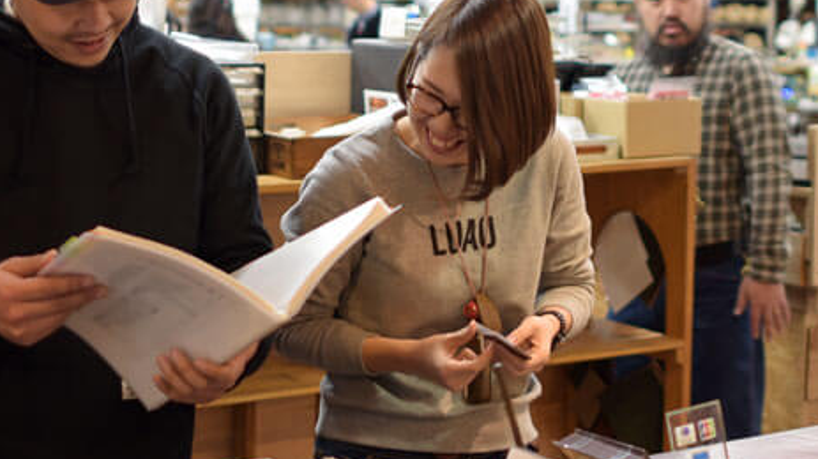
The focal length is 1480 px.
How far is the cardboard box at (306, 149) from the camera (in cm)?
364.1
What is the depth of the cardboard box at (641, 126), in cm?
398.8
